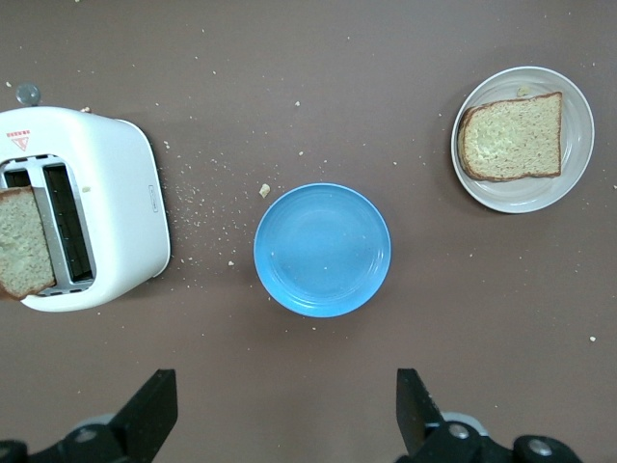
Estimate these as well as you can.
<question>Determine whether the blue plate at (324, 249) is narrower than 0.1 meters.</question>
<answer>no</answer>
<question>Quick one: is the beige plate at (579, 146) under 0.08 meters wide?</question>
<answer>no</answer>
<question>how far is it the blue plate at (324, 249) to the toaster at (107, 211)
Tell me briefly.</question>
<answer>Approximately 0.290 meters.</answer>
